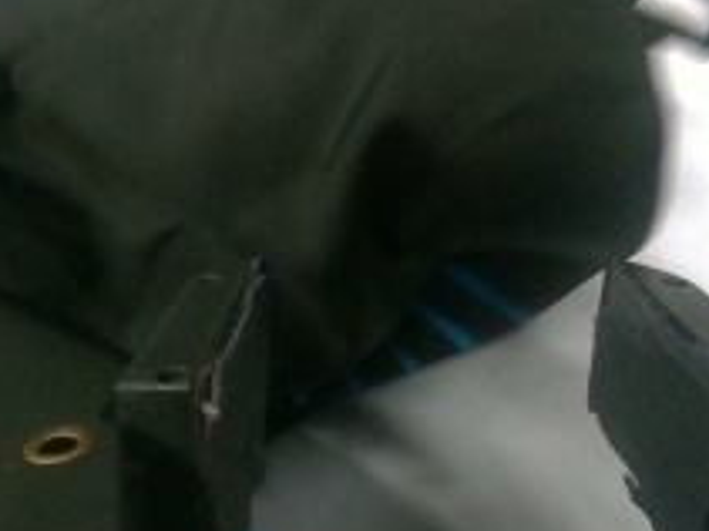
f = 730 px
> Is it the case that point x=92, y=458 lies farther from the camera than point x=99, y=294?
no
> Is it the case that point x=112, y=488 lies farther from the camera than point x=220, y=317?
no
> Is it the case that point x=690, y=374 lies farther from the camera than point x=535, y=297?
no
